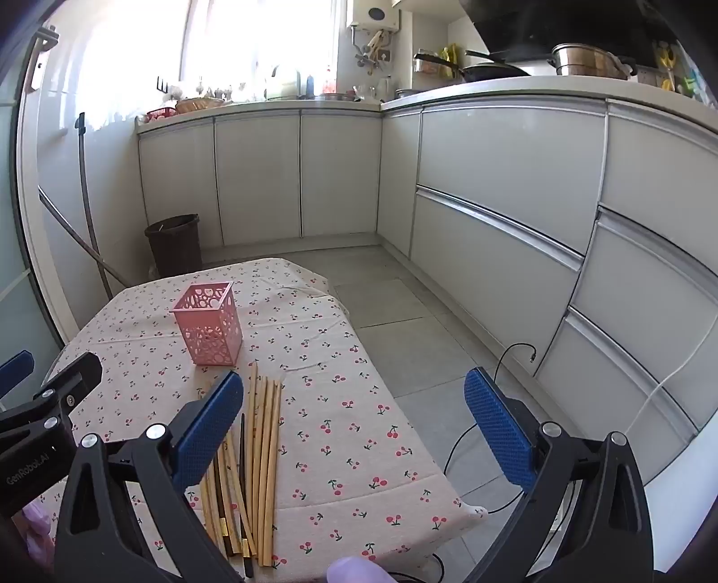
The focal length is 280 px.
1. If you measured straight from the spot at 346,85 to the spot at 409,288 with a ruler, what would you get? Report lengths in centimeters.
About 142.3 cm, straight-line.
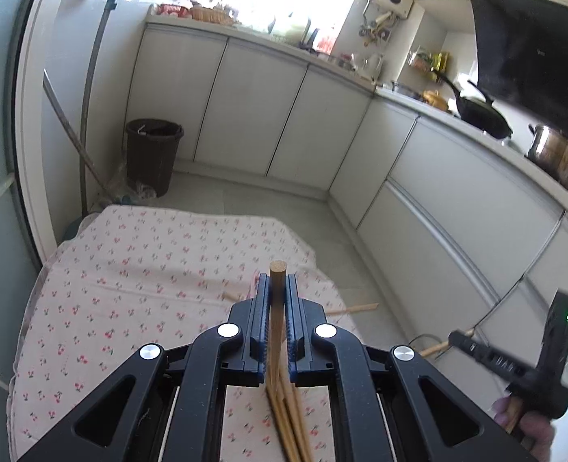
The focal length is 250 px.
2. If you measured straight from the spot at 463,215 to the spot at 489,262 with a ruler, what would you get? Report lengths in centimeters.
About 18.8 cm, straight-line.
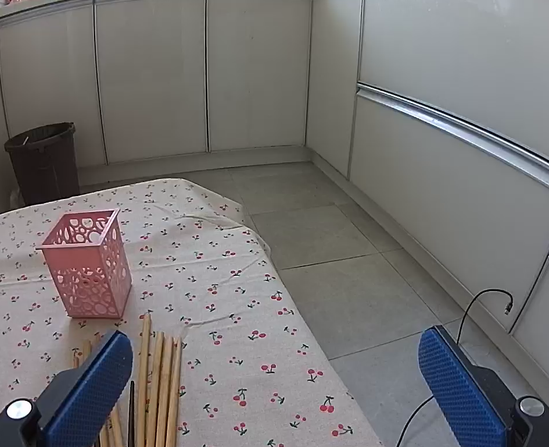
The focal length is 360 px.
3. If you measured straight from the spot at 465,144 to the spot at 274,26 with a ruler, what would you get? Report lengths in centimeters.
About 89.1 cm, straight-line.
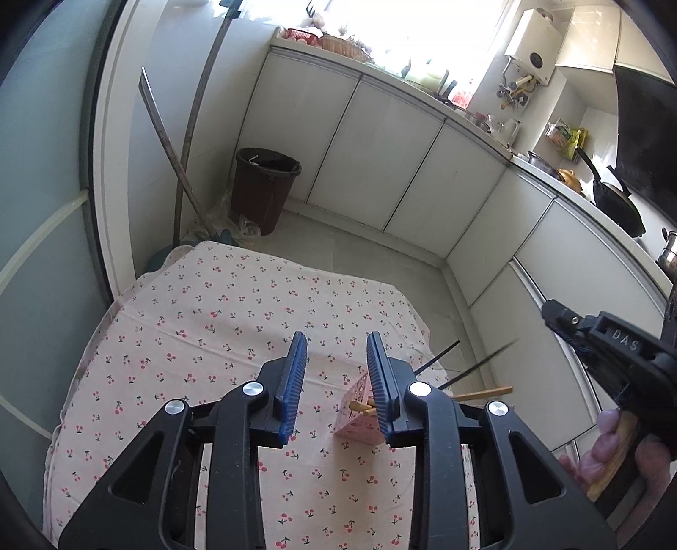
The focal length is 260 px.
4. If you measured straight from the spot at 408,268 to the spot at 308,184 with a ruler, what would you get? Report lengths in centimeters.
About 64.9 cm, straight-line.
